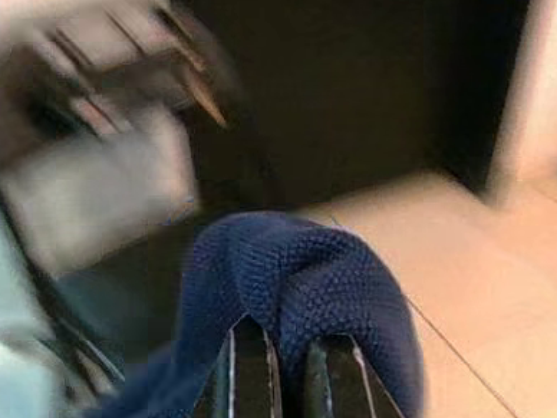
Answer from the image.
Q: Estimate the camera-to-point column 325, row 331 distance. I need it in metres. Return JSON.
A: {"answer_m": 0.089}
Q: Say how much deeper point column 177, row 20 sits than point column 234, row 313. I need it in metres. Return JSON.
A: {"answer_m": 0.635}
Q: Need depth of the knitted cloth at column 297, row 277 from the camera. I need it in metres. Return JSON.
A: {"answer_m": 0.098}
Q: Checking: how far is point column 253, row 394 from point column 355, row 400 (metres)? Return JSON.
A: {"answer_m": 0.014}
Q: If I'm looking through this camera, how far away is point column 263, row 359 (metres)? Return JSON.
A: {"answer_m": 0.085}
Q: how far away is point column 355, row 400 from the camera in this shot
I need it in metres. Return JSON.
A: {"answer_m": 0.076}
